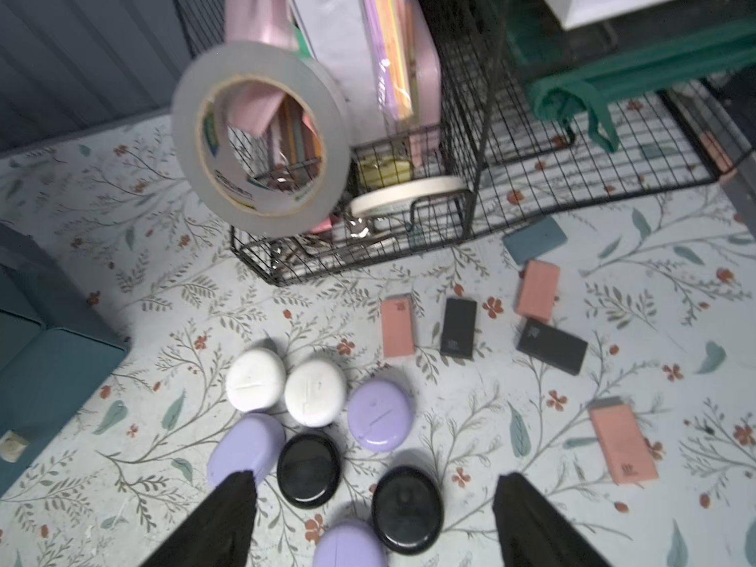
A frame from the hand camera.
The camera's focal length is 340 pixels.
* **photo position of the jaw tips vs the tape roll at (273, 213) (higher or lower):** lower
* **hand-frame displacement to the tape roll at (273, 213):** 7.5 centimeters left, then 3.1 centimeters up, then 17.4 centimeters forward
